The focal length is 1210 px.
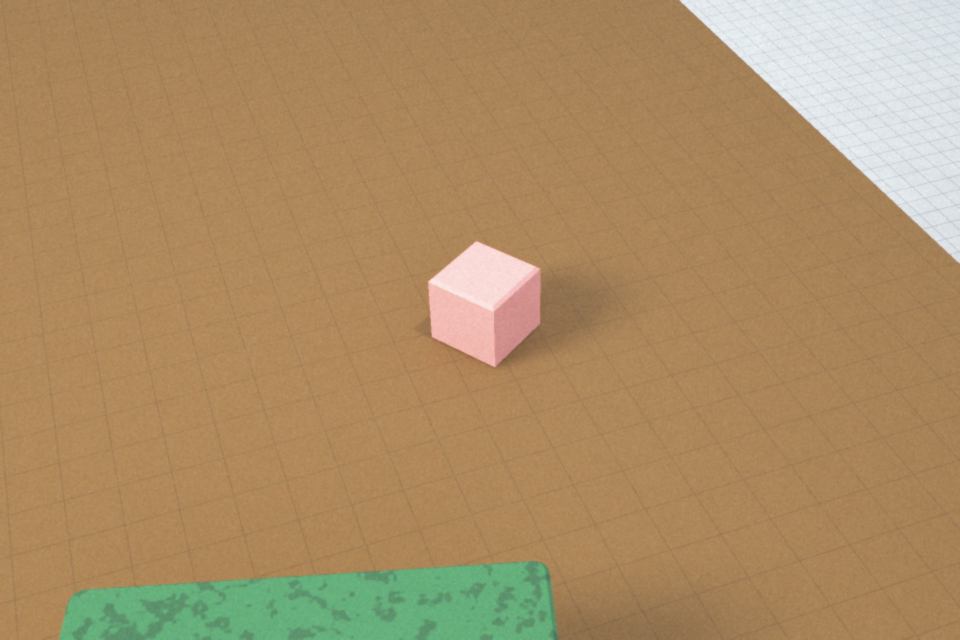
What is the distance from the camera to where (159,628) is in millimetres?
258

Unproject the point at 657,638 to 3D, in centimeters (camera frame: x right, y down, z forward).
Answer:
(4.3, 7.7, 29.3)

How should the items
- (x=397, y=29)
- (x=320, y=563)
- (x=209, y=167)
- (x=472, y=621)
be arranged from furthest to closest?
(x=397, y=29), (x=209, y=167), (x=320, y=563), (x=472, y=621)

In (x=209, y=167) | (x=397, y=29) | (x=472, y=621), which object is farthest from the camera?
(x=397, y=29)

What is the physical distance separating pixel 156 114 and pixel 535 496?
24.6 centimetres

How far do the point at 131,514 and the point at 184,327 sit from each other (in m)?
0.076

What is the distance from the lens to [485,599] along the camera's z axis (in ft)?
0.858

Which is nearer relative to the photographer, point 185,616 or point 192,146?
point 185,616

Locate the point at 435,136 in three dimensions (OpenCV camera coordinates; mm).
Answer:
(-17, -70, 464)

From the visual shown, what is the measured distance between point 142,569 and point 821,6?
7.975 feet

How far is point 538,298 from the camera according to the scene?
0.371 metres

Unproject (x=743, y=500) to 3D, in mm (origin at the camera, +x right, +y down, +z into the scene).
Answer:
(70, 48, 325)

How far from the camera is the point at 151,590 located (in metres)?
0.266

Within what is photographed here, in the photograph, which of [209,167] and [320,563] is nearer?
[320,563]

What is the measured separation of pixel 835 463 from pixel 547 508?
0.266 ft

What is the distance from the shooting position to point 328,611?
0.260m

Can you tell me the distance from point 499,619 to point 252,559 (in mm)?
84

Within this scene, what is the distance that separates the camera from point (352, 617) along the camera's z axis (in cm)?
25.9

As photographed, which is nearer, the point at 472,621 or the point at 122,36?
the point at 472,621

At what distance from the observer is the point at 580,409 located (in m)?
0.352

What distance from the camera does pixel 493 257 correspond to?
14.48 inches

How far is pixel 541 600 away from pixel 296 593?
5.3cm

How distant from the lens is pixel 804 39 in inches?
94.35
